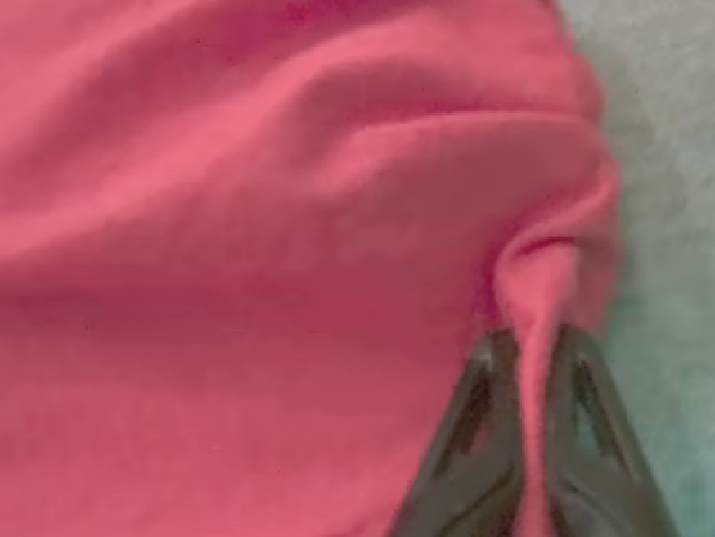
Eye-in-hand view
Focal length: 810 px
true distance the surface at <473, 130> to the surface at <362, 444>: 4.2 centimetres
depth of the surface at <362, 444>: 9.8 centimetres
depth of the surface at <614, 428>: 7.8 centimetres
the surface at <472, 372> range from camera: 9.0 centimetres
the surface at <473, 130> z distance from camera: 10.3 centimetres
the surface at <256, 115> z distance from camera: 10.7 centimetres
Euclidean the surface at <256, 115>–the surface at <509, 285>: 3.9 centimetres
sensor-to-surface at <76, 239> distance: 10.6 centimetres
